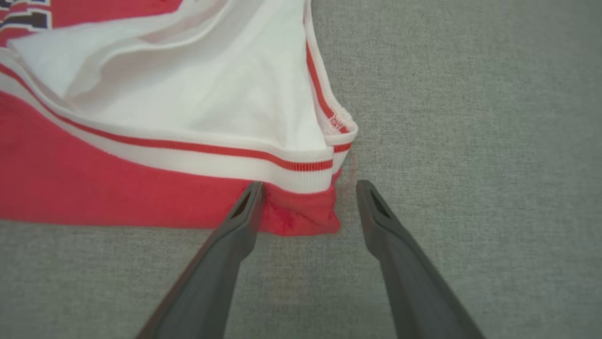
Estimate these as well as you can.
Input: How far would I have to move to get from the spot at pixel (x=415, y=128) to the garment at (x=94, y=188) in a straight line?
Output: approx. 156 mm
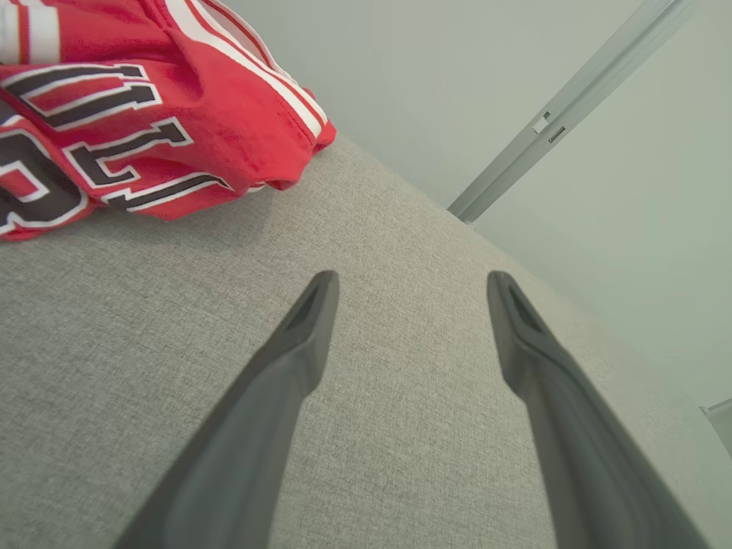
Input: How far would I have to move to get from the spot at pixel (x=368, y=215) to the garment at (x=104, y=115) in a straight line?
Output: approx. 200 mm
